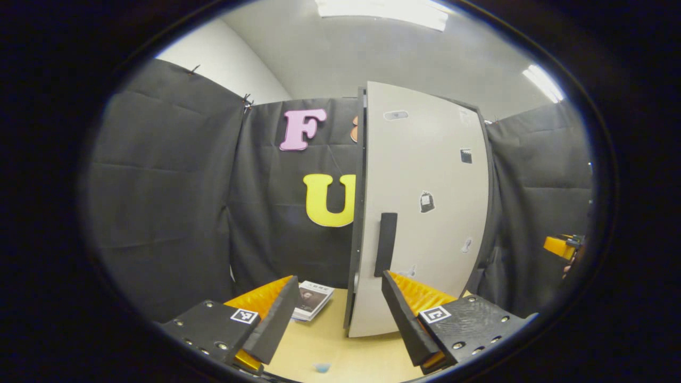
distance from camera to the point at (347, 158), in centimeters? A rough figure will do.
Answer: 95
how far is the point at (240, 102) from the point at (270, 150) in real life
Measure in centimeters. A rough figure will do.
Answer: 58
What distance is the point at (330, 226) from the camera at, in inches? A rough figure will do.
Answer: 36
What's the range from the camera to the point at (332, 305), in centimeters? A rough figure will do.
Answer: 71
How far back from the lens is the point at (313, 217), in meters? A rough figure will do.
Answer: 0.93
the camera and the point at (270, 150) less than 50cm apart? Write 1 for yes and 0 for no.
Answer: 0
